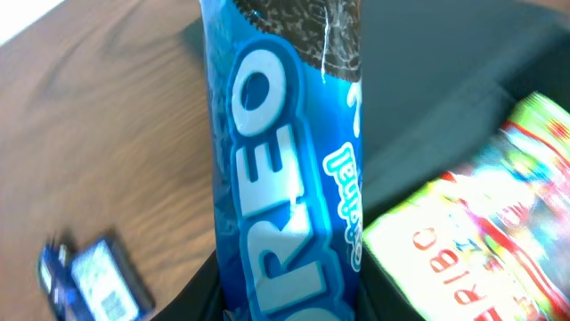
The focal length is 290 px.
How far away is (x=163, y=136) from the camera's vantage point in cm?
28.8

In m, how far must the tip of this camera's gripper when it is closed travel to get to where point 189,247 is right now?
0.20

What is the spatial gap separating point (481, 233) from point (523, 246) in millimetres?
28

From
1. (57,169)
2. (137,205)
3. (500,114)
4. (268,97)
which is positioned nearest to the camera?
(268,97)

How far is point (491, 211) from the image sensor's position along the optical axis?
21.9 cm

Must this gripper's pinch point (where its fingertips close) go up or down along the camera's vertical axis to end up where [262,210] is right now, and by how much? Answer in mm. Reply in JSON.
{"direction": "up", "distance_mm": 23}

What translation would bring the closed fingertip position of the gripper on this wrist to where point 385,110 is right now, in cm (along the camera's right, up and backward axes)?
(6.7, 6.8, -10.0)

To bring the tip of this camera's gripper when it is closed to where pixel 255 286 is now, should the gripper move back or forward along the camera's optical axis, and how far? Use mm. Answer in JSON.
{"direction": "back", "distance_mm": 31}

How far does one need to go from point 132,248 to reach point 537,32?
1.162 ft

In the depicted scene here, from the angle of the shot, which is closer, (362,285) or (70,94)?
(362,285)

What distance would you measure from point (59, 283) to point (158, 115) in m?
0.17

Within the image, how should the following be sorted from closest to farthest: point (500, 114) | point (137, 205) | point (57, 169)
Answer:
point (500, 114) → point (137, 205) → point (57, 169)

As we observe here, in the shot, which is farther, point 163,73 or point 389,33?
point 163,73

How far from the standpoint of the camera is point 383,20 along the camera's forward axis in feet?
0.79

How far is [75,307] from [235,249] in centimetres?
26.3

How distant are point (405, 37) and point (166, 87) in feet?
0.76

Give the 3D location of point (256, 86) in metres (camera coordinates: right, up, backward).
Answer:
(-0.007, 0.016, -0.061)

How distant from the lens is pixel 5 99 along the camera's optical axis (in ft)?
1.06

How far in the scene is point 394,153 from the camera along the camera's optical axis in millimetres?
182

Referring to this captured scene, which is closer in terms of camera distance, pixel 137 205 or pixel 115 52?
pixel 137 205

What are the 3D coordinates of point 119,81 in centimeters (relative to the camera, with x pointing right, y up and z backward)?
(-18.0, 8.5, -30.8)

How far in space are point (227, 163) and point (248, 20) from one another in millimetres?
31

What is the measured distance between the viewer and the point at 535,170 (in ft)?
0.71

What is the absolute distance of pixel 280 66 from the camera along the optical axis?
6.0cm

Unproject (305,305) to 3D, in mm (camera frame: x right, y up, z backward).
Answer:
(4, -31, -62)

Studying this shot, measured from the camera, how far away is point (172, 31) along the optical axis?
0.31 m

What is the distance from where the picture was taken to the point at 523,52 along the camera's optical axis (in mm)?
176
